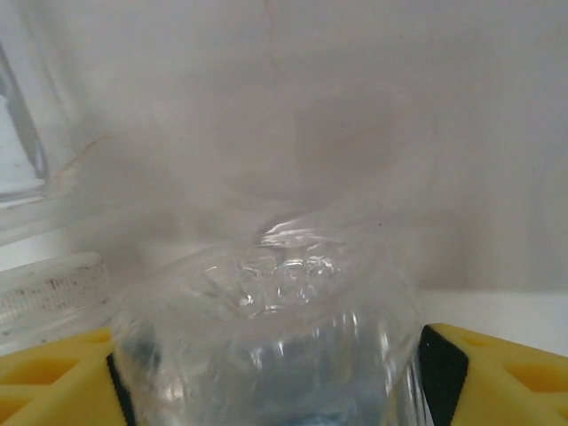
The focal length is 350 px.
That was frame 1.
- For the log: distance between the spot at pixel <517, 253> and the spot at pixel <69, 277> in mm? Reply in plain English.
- Around 136 mm, point to point.
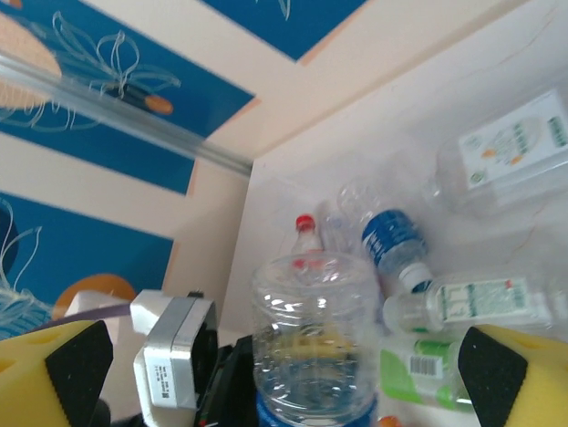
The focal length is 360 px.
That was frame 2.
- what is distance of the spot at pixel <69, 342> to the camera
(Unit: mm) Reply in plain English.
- The depth is 78 mm.
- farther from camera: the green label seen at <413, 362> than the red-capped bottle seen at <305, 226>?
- No.
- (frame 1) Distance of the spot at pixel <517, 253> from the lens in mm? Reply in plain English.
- 100 mm or so.
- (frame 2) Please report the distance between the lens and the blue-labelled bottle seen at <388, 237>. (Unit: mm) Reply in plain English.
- Maybe 389 mm.
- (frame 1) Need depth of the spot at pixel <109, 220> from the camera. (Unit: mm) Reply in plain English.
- 118 mm, roughly.
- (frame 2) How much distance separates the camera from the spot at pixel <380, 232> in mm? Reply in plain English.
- Close to 398 mm.
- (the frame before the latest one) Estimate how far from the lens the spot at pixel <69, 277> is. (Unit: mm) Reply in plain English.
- 110 mm.
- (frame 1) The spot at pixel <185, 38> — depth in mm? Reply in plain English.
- It's 101 mm away.
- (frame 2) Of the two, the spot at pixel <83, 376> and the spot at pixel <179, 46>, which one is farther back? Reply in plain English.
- It's the spot at pixel <179, 46>.
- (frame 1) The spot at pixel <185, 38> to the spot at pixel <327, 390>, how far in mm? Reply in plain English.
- The distance is about 104 mm.
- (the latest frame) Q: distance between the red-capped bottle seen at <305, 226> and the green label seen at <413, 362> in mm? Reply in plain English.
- Estimated: 278 mm.
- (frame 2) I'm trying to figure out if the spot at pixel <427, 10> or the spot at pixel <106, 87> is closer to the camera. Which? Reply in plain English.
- The spot at pixel <427, 10> is nearer the lens.
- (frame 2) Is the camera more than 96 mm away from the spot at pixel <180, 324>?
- Yes.
